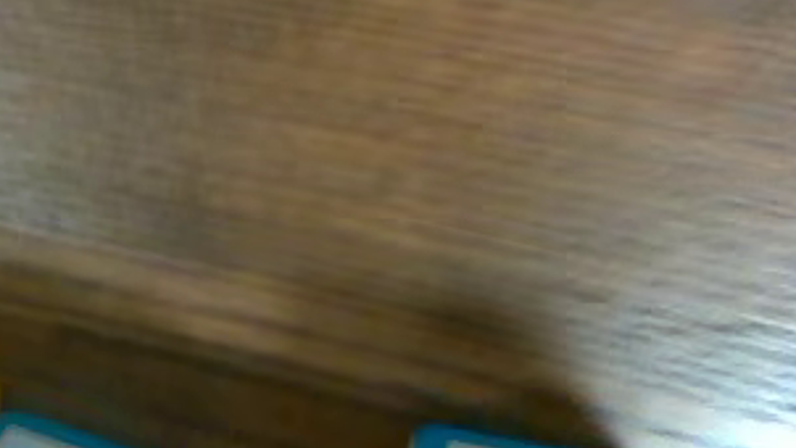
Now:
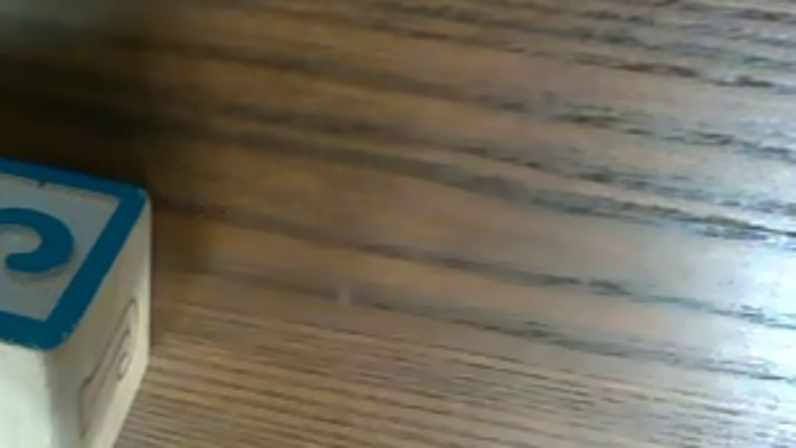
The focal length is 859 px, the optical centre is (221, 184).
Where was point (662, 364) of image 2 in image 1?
out of view
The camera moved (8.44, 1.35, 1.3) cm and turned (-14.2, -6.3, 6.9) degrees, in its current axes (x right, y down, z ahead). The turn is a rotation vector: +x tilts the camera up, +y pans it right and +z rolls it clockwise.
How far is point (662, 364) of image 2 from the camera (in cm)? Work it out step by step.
In image 1: out of view, so can't triangulate
Depth ≈ 10.2 cm
